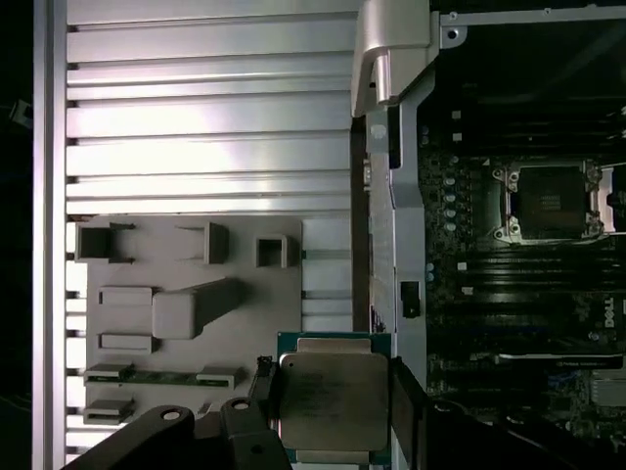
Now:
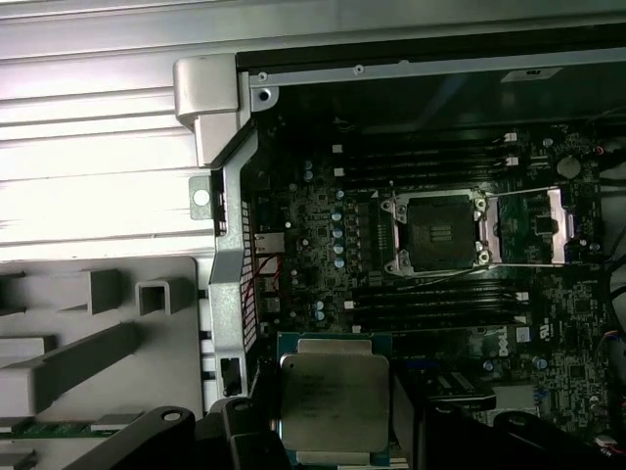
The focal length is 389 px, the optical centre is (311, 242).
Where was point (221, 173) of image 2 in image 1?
[397, 110]
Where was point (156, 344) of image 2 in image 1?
[258, 301]
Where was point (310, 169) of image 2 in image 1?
[426, 135]
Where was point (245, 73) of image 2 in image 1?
[436, 12]
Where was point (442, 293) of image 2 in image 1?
[549, 261]
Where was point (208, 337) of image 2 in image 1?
[309, 297]
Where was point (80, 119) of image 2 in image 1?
[196, 80]
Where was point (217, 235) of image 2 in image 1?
[391, 168]
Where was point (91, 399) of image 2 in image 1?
[191, 351]
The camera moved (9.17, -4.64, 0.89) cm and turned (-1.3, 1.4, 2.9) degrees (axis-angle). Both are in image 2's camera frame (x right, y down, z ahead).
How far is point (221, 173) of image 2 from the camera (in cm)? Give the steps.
Same point in image 1: (397, 110)
Lens distortion: small
Corrected for the turn = (397, 110) rotated by (1.3, -1.4, -2.9) degrees = (381, 97)
Disparity in x = 381 - 221 = 160 px
Pixels from centre = 381 - 311 = 70 px
Depth = (focal length * move right - pixels from centre * move ahead) / disparity = (389 * 9.17 - 70 * 0.89) / 160 = (3567.13 - 62.3) / 160 = 3504.83 / 160 = 21.9 cm
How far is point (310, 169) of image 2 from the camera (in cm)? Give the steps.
Same point in image 1: (426, 135)
Lens distortion: small
Corrected for the turn = (426, 135) rotated by (1.3, -1.4, -2.9) degrees = (411, 121)
Disparity in x = 411 - 310 = 101 px
Pixels from centre = 411 - 311 = 100 px
Depth = (focal length * move right - pixels from centre * move ahead) / disparity = (389 * 9.17 - 100 * 0.89) / 101 = (3567.13 - 89) / 101 = 3478.13 / 101 = 34.4 cm
